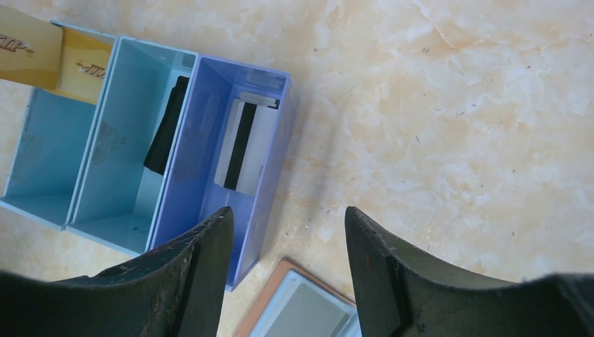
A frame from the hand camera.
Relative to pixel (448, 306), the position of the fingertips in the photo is higher.
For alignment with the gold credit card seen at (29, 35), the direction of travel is left.
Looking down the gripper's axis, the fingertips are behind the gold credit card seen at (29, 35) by 15.3 centimeters.
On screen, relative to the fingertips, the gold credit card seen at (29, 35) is higher.
